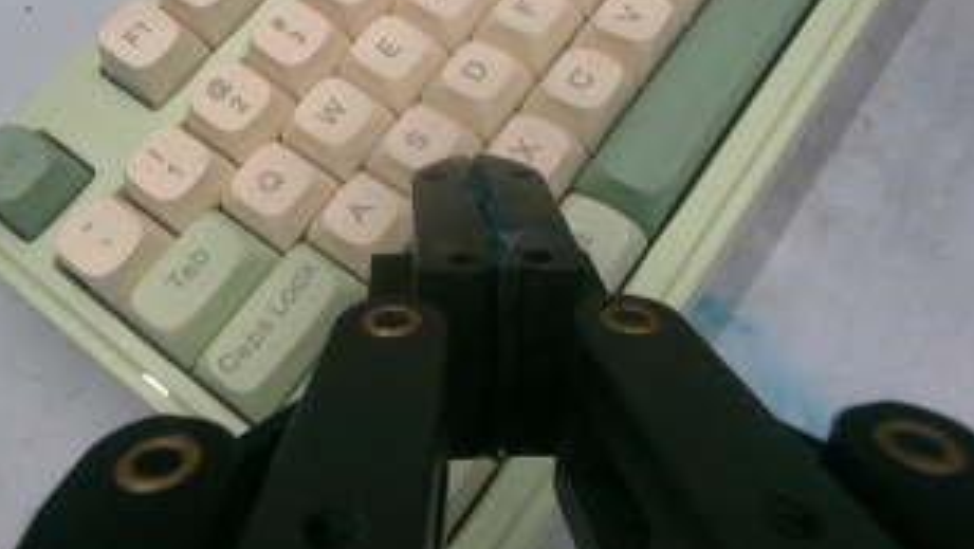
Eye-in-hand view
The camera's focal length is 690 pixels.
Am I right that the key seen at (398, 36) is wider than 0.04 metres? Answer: nope
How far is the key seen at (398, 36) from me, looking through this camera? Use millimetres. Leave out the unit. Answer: 145
